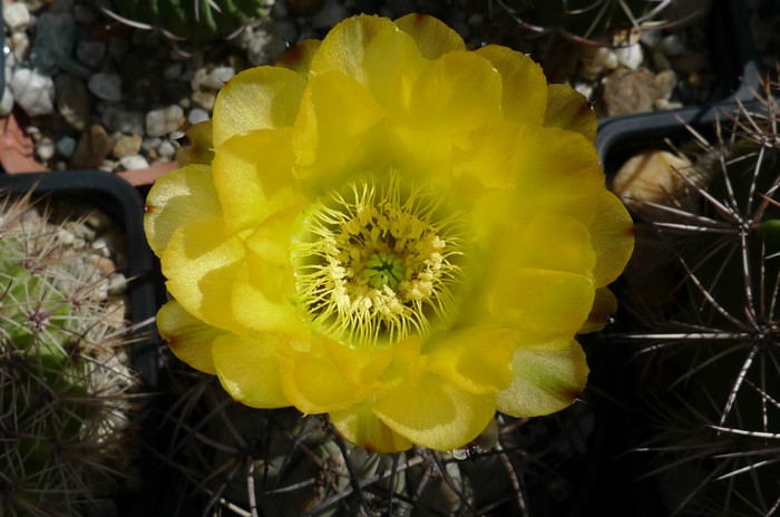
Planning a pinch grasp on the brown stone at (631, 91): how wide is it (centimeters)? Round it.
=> 1cm.
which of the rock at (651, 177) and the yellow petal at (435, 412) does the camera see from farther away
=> The rock.
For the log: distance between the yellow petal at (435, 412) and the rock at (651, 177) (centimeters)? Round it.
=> 8cm.
